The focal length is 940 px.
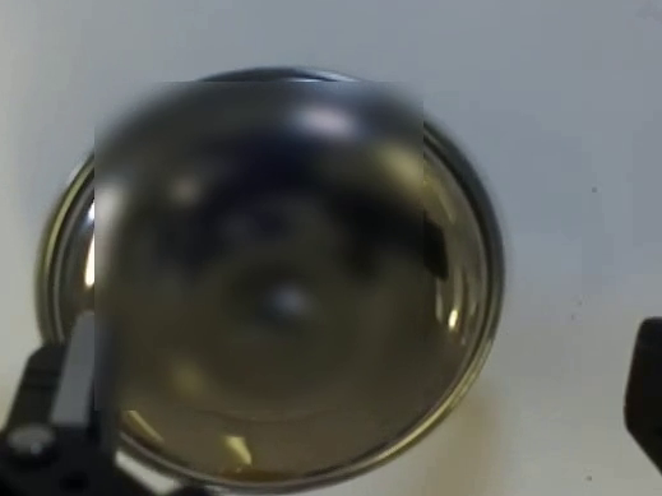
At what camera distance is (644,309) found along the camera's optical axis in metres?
0.191

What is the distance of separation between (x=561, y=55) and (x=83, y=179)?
8.9 centimetres

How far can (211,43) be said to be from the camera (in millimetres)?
167

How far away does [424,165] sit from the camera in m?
0.176

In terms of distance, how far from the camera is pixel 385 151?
0.570 ft

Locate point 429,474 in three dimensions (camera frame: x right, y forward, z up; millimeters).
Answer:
(20, 202, -48)

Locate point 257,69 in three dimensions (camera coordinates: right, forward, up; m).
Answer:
(-0.014, 0.169, 0.032)

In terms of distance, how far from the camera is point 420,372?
19.0cm

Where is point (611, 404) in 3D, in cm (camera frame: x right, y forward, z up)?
(5.5, 19.8, -3.1)

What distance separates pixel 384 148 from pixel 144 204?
0.045 metres

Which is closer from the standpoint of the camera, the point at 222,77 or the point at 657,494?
the point at 222,77

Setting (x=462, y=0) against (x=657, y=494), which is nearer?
(x=462, y=0)

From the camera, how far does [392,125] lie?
173 mm

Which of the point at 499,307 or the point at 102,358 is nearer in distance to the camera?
the point at 102,358

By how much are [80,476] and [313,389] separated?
0.086 metres

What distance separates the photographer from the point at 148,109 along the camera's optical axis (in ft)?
0.555

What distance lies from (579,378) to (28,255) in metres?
0.112

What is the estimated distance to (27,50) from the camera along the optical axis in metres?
0.164

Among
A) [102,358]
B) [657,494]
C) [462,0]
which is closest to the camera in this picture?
[102,358]

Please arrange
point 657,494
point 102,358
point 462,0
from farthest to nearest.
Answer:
point 657,494, point 462,0, point 102,358

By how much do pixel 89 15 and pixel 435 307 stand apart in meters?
0.085

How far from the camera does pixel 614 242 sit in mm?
186

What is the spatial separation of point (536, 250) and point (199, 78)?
72 millimetres
